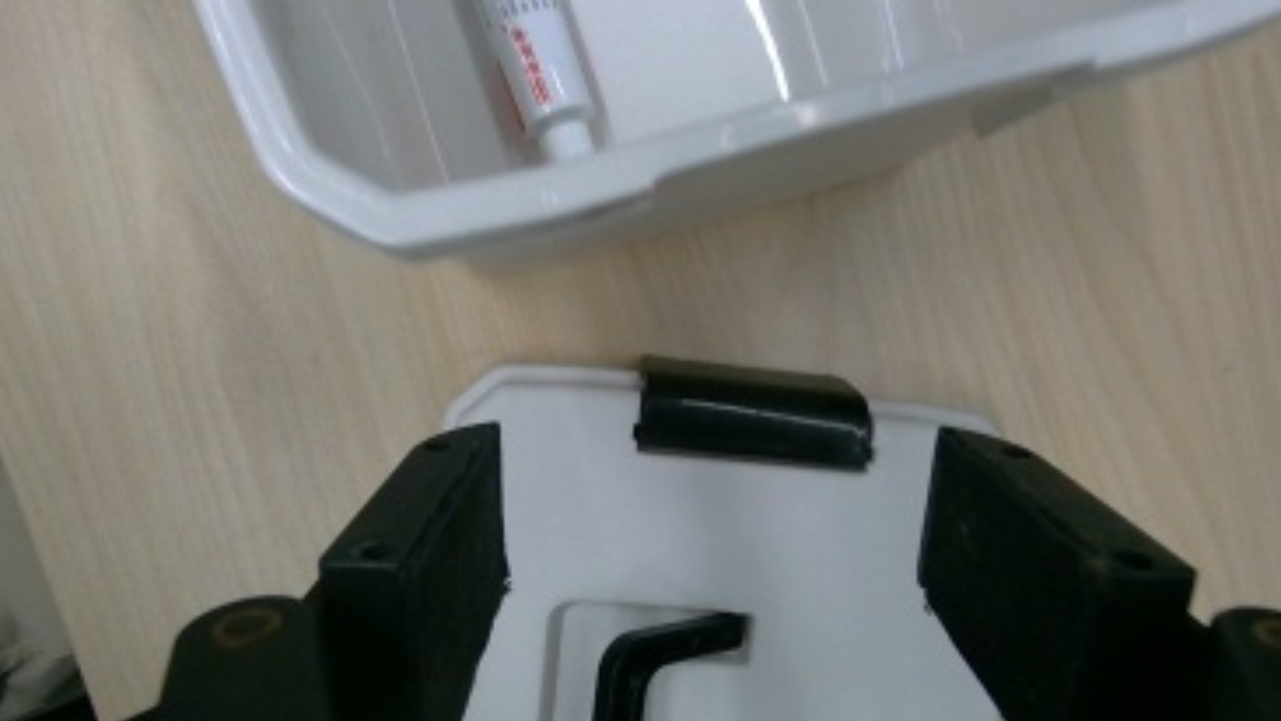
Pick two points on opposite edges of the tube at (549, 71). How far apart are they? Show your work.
Real size ≈ 2.0 cm
Edges: (508, 85), (577, 62)
Size in the image = √((577 − 508)² + (85 − 62)²) = 73 px
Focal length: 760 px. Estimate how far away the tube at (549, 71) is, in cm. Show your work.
Distance = focal length × real size ÷ size in the image = 760 × 2.0 ÷ 73 = 20.8 cm
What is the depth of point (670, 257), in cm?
24.0
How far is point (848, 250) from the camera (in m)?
0.247
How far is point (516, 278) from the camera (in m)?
0.235
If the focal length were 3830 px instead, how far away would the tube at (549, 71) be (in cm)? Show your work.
Distance = focal length × real size ÷ size in the image = 3830 × 2.0 ÷ 73 = 104.9 cm
